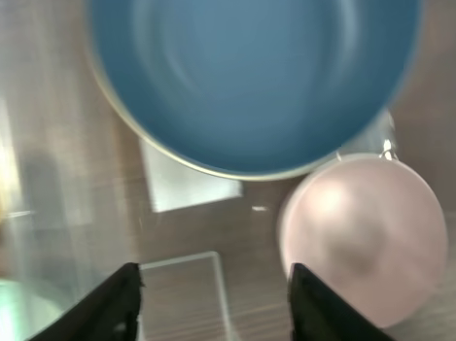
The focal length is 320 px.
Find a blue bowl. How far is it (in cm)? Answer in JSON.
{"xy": [250, 75], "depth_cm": 25.5}
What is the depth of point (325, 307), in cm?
6.7
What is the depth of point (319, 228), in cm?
26.1
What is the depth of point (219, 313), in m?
0.257
